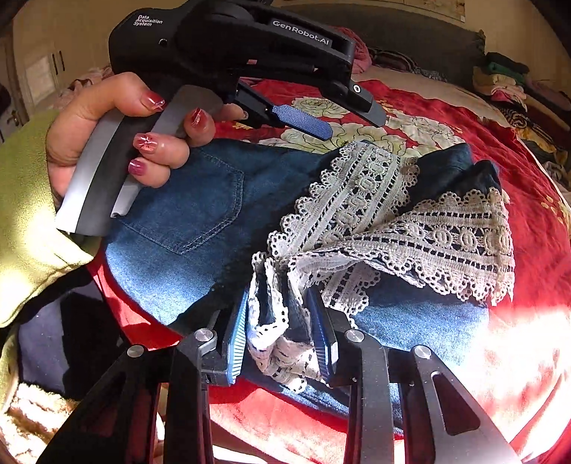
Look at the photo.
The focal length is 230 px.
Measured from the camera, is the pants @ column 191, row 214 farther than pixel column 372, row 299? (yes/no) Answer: Yes
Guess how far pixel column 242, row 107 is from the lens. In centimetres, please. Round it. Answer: About 16 cm
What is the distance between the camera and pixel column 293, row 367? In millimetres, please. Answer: About 99 mm
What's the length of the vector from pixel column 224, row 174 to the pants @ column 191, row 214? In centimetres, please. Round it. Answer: About 5 cm
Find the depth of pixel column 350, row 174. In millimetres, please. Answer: About 175 mm
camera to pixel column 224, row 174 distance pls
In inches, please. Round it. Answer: About 8 in
